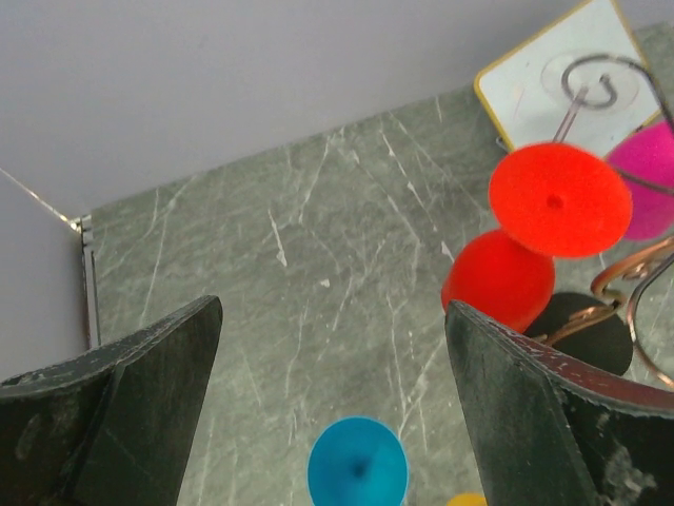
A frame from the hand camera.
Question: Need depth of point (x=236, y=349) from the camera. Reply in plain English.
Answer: Around 54.9 cm.

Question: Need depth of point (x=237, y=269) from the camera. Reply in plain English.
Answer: Around 60.4 cm.

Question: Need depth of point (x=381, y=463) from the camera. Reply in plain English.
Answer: Around 40.5 cm.

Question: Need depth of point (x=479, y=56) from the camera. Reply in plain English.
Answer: Around 68.9 cm.

